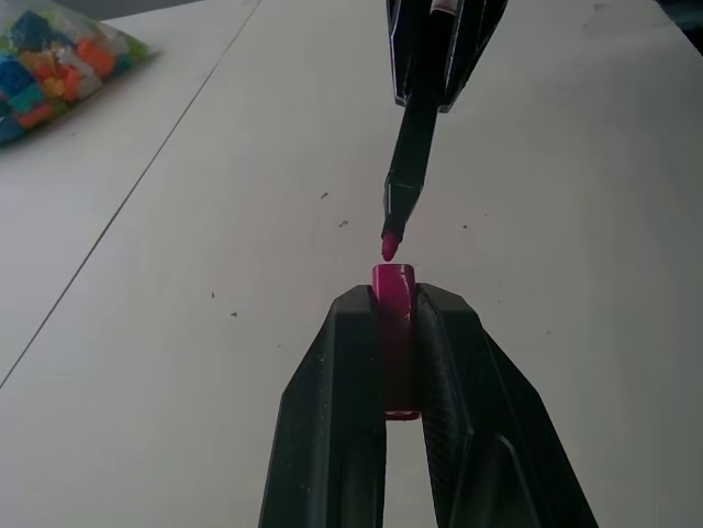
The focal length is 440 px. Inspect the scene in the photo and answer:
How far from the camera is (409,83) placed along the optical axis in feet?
0.430

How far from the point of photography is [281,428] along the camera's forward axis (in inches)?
2.47

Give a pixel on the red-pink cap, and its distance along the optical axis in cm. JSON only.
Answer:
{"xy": [394, 295], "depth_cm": 9.3}

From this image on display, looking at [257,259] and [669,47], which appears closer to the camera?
[257,259]

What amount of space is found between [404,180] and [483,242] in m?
0.091

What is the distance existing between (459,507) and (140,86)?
0.455 m

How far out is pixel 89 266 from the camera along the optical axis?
25.3 centimetres

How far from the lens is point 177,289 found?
22.5 cm

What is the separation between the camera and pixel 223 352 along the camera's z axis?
193 millimetres

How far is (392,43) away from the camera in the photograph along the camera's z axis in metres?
0.129

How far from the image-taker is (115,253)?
10.06 inches

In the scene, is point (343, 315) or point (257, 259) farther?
point (257, 259)

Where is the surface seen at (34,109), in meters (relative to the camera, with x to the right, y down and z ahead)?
(-0.268, -0.132, 0.361)

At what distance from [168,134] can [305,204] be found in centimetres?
16.2

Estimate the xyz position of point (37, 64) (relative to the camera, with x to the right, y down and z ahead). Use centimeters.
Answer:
(-26.4, -17.0, 36.1)

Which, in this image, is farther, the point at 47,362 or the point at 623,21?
the point at 623,21

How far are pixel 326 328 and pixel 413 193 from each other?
0.059 meters

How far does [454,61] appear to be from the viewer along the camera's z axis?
125 millimetres
